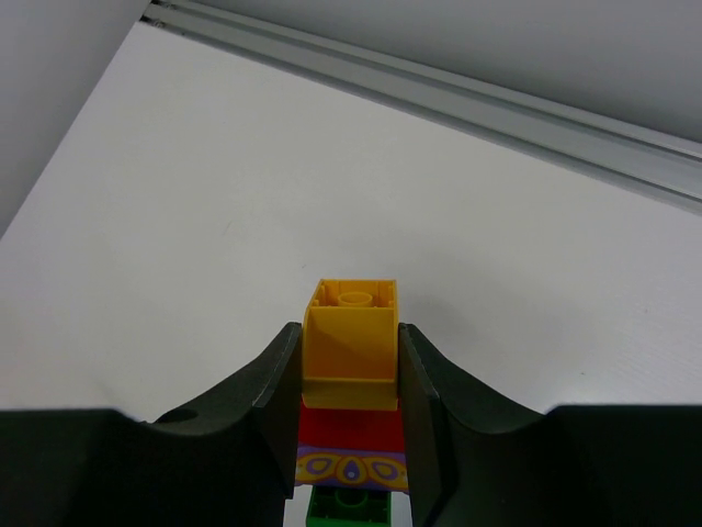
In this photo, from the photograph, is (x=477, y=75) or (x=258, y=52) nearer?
(x=477, y=75)

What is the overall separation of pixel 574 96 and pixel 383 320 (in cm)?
29.9

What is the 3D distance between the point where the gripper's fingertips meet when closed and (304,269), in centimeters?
24.7

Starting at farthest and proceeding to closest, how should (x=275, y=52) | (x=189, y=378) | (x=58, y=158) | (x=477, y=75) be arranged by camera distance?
(x=58, y=158) → (x=275, y=52) → (x=189, y=378) → (x=477, y=75)

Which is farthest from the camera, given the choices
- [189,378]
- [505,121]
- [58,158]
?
[58,158]

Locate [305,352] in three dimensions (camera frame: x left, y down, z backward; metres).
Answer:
(0.017, 0.027, -0.137)

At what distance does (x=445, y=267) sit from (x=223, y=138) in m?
0.287

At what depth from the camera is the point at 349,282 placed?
17.7 cm

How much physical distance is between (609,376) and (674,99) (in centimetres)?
19.3

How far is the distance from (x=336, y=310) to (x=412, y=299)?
0.692 ft

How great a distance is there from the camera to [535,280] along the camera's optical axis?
31.6cm

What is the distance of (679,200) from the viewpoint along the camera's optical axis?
0.297 metres

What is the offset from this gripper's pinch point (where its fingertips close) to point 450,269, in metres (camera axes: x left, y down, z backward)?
(-0.075, -0.021, -0.193)

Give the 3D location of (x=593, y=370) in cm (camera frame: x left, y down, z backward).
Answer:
(-15.8, 6.8, -28.8)

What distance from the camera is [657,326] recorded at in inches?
11.06

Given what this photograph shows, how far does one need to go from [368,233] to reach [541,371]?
17.5 centimetres

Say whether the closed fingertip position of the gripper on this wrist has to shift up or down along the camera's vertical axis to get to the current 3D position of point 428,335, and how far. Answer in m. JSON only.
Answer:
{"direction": "down", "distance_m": 0.030}

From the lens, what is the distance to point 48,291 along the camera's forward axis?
51.6 cm

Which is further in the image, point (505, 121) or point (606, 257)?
point (505, 121)

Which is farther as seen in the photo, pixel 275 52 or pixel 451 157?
pixel 275 52

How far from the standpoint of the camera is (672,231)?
0.954ft

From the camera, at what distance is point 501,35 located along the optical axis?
326mm

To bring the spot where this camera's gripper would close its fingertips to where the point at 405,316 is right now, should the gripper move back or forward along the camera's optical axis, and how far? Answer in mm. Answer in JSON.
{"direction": "forward", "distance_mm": 197}

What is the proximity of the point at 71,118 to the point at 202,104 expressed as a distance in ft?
1.007

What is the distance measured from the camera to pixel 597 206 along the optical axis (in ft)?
1.024

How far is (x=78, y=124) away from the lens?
1.897ft

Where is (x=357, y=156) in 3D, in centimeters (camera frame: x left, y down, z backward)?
(0.2, -10.4, -39.9)
